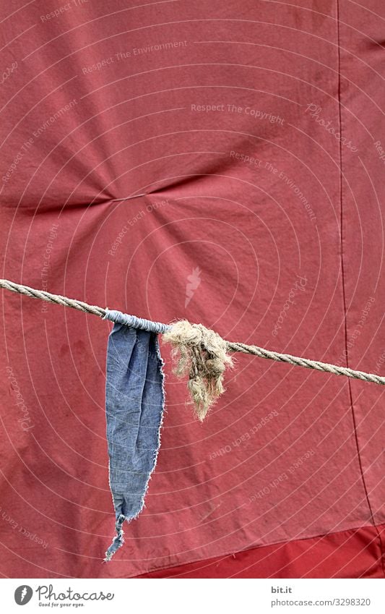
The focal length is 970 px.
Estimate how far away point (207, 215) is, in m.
1.684
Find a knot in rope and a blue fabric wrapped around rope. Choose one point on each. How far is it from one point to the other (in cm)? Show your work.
Knot in rope: pixel (199, 361), depth ≈ 126.1 cm
Blue fabric wrapped around rope: pixel (131, 415), depth ≈ 132.1 cm
Difference in the image plane ≈ 12.1 cm
Depth difference = 132.1 - 126.1 = 6.0 cm
Total distance = √(difference in the image plane² + depth difference²) = √(12.1² + 6.0²) = 13.5 cm
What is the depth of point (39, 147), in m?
1.602
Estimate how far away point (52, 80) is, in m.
1.589
